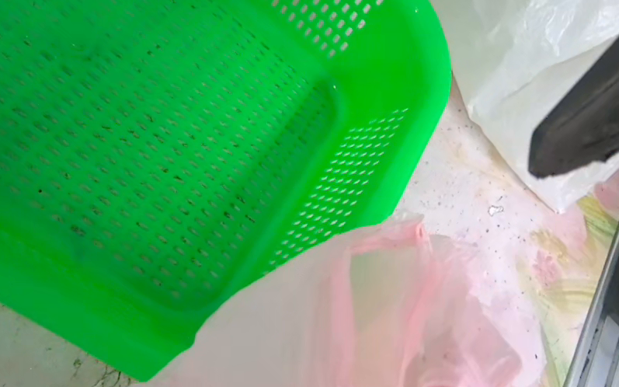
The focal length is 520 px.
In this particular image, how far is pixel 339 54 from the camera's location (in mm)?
392

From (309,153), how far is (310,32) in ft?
0.272

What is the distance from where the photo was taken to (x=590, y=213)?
48.1 centimetres

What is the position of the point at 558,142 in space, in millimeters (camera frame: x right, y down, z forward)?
(54, -10, 105)

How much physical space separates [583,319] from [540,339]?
0.196 feet

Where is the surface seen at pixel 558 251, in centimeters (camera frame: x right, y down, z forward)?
(23.2, 5.1, 45.1)

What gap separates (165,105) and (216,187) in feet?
0.187

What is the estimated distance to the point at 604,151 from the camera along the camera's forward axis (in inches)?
4.72

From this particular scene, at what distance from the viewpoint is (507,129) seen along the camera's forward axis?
426mm

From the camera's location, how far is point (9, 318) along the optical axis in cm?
30.9

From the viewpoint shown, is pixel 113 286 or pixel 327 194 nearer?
pixel 113 286

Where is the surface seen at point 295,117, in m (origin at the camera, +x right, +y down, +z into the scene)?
(-0.006, -0.051, 0.391)

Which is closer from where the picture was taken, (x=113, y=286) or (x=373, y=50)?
(x=113, y=286)

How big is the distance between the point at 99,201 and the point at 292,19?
0.169 metres

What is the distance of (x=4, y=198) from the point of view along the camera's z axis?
318 millimetres

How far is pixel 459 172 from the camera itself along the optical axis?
43.4 centimetres

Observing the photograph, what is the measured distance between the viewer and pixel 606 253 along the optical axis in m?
0.474

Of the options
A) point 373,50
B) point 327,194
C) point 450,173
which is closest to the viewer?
point 327,194

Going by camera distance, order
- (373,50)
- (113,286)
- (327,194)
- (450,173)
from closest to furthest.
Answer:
1. (113,286)
2. (327,194)
3. (373,50)
4. (450,173)

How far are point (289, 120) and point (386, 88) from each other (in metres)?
0.073

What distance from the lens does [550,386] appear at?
409 mm
